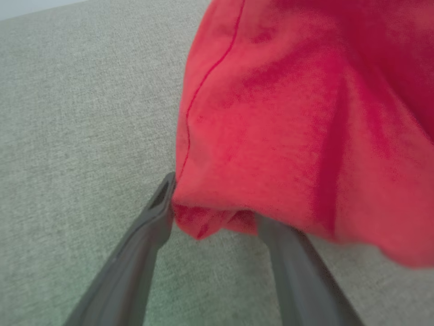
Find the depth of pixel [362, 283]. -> About 10.7 centimeters from the camera.
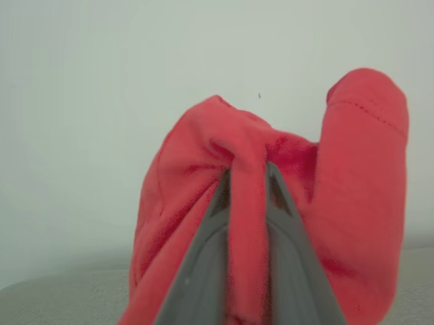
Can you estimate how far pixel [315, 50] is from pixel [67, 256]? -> They're about 58.4 centimeters apart.
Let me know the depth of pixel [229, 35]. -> Roughly 44.3 centimeters from the viewpoint.
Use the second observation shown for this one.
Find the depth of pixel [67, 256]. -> It's roughly 58.0 centimeters from the lens.
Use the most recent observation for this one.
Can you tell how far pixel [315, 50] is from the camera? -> I'd say 46.1 centimeters.
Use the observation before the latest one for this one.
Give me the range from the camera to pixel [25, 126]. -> The depth is 12.3 centimeters.
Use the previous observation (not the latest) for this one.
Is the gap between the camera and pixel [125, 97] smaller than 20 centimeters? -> yep
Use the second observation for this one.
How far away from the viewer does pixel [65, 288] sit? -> 49.4 centimeters.
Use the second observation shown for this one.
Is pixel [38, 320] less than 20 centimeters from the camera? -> nope
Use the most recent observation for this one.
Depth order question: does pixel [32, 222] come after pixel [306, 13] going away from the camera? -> yep
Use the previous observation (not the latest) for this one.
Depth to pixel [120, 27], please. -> Roughly 18.2 centimeters from the viewpoint.
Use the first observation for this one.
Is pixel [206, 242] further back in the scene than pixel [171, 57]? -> nope
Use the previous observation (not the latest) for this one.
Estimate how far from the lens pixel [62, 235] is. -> 9.7 centimeters from the camera.
